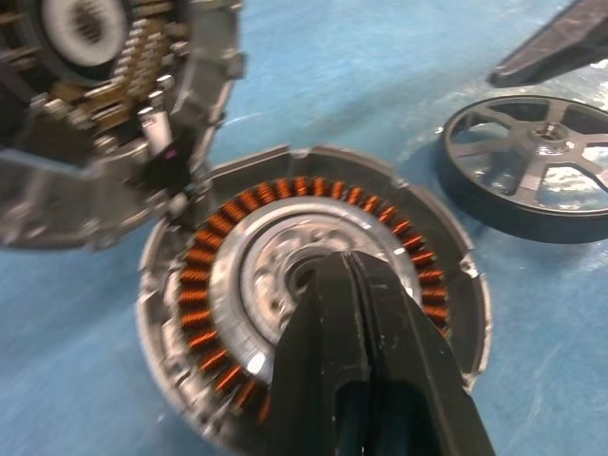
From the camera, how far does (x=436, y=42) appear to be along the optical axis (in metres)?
0.234

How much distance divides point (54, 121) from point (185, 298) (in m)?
0.051

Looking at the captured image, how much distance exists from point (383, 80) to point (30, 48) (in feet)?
0.575

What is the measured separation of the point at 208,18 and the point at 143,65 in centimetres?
2.3

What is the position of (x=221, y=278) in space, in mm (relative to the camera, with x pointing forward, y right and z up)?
(102, -22, -13)

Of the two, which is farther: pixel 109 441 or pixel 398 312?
pixel 109 441

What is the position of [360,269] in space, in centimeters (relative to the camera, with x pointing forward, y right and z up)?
(8.5, 1.3, -0.9)

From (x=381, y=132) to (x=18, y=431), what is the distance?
17.5cm

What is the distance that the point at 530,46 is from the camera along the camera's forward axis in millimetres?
112

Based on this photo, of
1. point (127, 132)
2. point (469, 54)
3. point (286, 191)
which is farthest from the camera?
point (469, 54)

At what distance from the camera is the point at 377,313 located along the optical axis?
0.221 ft

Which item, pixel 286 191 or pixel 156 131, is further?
pixel 286 191

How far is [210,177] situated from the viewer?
11.3 cm

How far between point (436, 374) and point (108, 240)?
0.243 ft

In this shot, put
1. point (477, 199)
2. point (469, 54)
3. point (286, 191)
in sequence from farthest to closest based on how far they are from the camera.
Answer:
point (469, 54), point (477, 199), point (286, 191)

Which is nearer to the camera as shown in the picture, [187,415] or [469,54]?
[187,415]

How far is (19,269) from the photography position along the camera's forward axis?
12.2 centimetres

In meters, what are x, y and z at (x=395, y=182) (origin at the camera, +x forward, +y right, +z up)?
(0.124, 0.031, 0.016)

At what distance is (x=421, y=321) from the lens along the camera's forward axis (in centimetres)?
7.0

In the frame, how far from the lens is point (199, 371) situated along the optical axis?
0.090 meters

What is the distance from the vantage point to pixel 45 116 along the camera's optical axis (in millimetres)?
70

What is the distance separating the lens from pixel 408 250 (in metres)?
0.117
